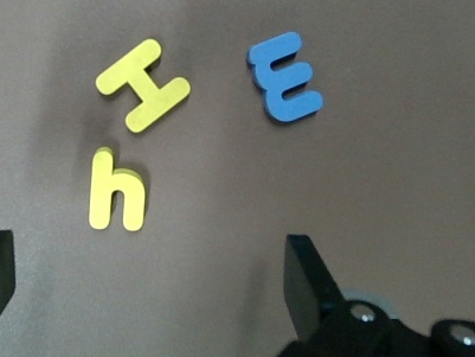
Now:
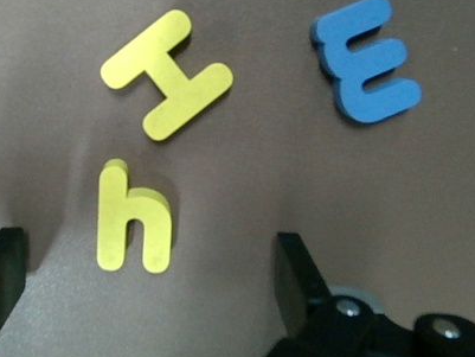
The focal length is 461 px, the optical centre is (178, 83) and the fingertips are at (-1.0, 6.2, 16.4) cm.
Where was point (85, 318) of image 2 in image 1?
[78, 268]
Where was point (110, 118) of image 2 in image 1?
[101, 116]
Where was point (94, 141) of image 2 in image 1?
[89, 133]
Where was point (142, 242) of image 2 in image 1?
[122, 208]
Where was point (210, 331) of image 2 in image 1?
[173, 276]
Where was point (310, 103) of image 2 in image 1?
[246, 107]
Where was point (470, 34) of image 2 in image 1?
[358, 60]
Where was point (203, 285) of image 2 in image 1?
[168, 240]
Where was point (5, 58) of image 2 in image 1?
[24, 71]
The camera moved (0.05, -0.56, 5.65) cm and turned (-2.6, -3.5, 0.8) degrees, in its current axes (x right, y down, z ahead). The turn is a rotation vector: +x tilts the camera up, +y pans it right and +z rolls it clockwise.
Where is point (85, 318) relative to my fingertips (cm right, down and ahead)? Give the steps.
Same point in image 1: (78, 268)
Lens distortion: small
Without the rotation = (78, 268) rotated by (2.6, 3.5, -0.8) degrees = (111, 243)
Parallax in y = 243 - 318 = -75 px
Pixels from centre = 243 - 83 = 160 px
Depth = (focal length * move down - pixels from centre * move ahead) / parallax = (461 * (-0.56) - 160 * 5.65) / (-75) = (-258.16 - 904) / (-75) = -1162.16 / (-75) = 15.5 cm
Right of the camera = (x - centre x) * depth / focal length = (85 - 178) * 15.5 / 461 = -3.1 cm
Down from the camera = (y - centre y) * depth / focal length = (318 - 83) * 15.5 / 461 = 7.9 cm
Offset = (right, down, depth) - fingertips = (-3.1, 7.9, 15.5) - (-1.0, 6.2, 16.4) = (-2.1, 1.7, -0.9) cm
If I closed now, would that point be between the fingertips? maybe
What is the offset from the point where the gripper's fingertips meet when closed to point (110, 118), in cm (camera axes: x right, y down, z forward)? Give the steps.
Same point in image 1: (101, 116)
Lens distortion: small
Without the rotation = (101, 116) rotated by (2.6, 3.5, -0.8) degrees = (130, 96)
Parallax in y = 96 - 118 = -22 px
Pixels from centre = 96 - 83 = 13 px
Depth = (focal length * move down - pixels from centre * move ahead) / parallax = (461 * (-0.56) - 13 * 5.65) / (-22) = (-258.16 - 73.45) / (-22) = -331.61 / (-22) = 15.1 cm
Right of the camera = (x - centre x) * depth / focal length = (110 - 178) * 15.1 / 461 = -2.2 cm
Down from the camera = (y - centre y) * depth / focal length = (118 - 83) * 15.1 / 461 = 1.1 cm
Offset = (right, down, depth) - fingertips = (-2.2, 1.1, 15.1) - (-1.0, 6.2, 16.4) = (-1.2, -5.1, -1.3) cm
If I closed now, would that point be between the fingertips? no
